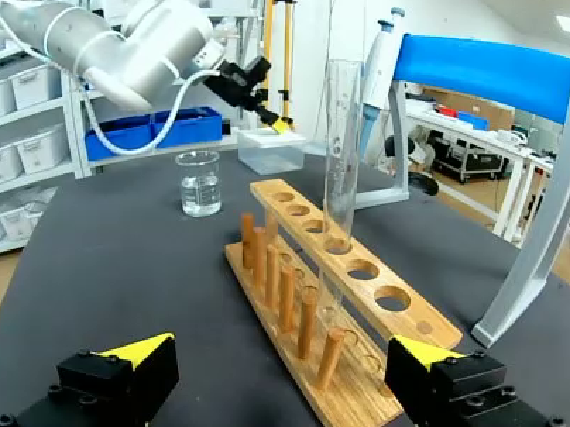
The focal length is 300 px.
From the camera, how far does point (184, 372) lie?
19.6cm

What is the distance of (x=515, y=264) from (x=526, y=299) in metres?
0.10

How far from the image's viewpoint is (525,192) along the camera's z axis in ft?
4.27

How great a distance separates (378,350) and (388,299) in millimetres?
78

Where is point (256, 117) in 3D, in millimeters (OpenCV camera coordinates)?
(-224, -752, 2241)

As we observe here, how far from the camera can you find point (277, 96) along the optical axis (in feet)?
7.64

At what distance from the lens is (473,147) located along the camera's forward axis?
2673 millimetres

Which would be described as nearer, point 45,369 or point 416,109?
point 45,369

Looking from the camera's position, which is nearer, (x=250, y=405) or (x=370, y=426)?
(x=370, y=426)

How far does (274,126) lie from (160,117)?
168.3 centimetres

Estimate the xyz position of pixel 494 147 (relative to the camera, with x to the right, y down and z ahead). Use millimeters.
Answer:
(1245, -420, 1427)

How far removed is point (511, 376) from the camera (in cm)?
17.4

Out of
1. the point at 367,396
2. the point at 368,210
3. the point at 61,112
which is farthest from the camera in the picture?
the point at 61,112

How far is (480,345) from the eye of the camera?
0.21 metres

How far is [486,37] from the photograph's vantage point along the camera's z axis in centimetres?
313.5

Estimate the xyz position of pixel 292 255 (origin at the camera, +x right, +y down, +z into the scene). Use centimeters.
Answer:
(0.8, 4.5, 32.0)

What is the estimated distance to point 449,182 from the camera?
9.384ft

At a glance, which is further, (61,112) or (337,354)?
(61,112)

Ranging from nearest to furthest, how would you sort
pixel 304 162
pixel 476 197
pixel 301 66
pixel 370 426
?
pixel 370 426
pixel 304 162
pixel 301 66
pixel 476 197

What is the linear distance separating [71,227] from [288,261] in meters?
0.36

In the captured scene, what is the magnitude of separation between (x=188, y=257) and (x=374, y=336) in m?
0.22

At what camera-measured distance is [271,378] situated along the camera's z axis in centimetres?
19.8

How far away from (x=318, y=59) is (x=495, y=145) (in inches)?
65.25
